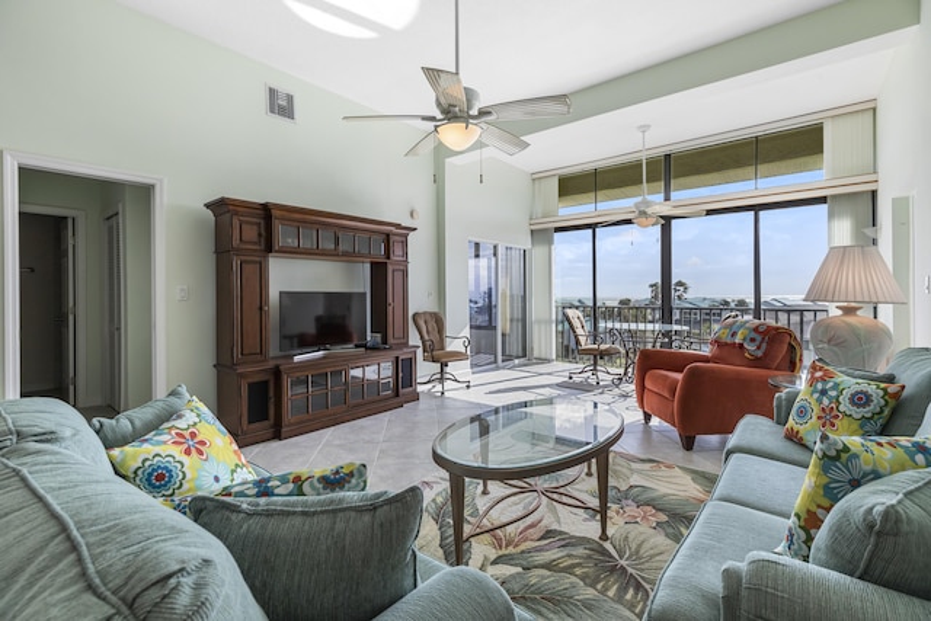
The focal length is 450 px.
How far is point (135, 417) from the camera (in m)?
1.459
